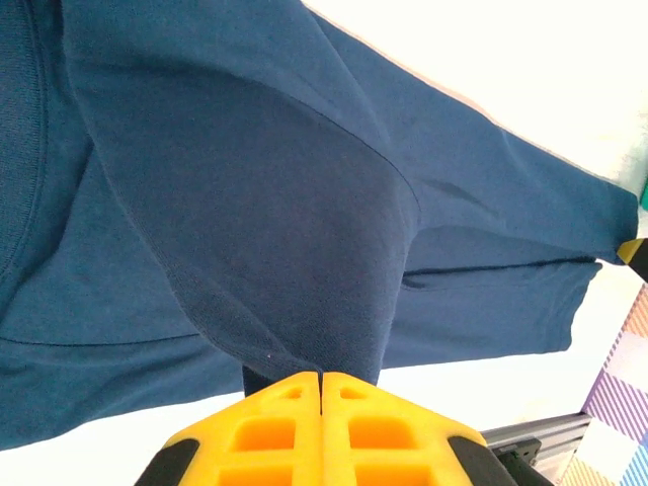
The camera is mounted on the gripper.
Depth-wise, the surface at (481, 299) or the surface at (582, 352): which comes first? Answer in a sentence.
Answer: Looking at the surface at (481, 299) and the surface at (582, 352), what sits nearer the lens is the surface at (481, 299).
Kindly provide the distance between the surface at (568, 330) and the surface at (450, 61). Answer in a sentence.
Answer: The Euclidean distance from the surface at (568, 330) to the surface at (450, 61) measures 422mm.
At what distance from the camera does the surface at (42, 270) appear? Answer in a sentence.
Answer: The distance from the camera to the surface at (42, 270) is 184mm.
